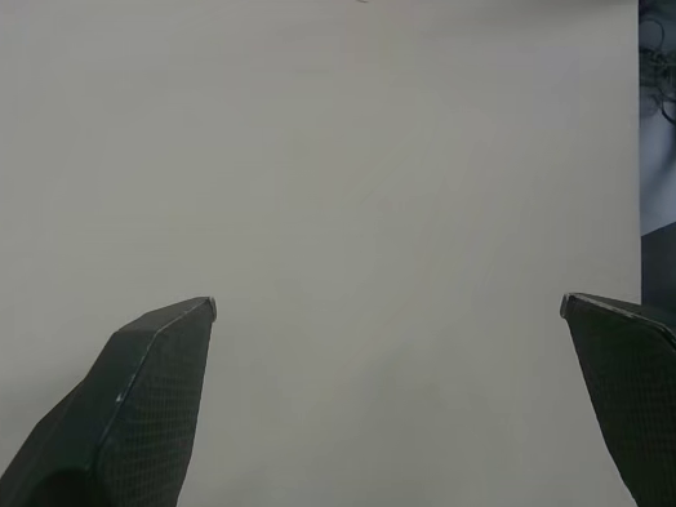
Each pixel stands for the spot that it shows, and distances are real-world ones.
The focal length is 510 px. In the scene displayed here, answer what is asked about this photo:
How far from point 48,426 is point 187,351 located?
2.7 cm

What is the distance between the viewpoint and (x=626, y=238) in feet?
0.646

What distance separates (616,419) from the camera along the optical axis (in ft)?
0.271

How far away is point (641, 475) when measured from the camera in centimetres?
7.4

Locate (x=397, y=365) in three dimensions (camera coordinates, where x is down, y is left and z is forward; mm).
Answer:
(31, -16, 140)

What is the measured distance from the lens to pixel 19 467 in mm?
55

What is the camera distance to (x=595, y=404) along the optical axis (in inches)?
3.54

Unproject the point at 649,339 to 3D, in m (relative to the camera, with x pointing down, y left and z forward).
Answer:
(0.013, -0.046, 0.074)

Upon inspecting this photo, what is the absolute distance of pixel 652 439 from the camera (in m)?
0.073

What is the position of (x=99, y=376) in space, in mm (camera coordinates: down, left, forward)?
(16, 31, 65)

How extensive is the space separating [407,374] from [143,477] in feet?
0.282

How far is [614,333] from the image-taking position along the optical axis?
84mm

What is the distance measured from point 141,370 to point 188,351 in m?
0.018

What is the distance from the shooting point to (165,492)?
7.1 centimetres

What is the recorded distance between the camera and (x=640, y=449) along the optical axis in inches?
2.97
